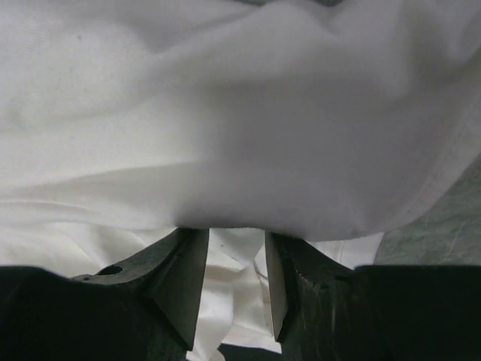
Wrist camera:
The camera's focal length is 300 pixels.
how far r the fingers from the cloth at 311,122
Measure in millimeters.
68
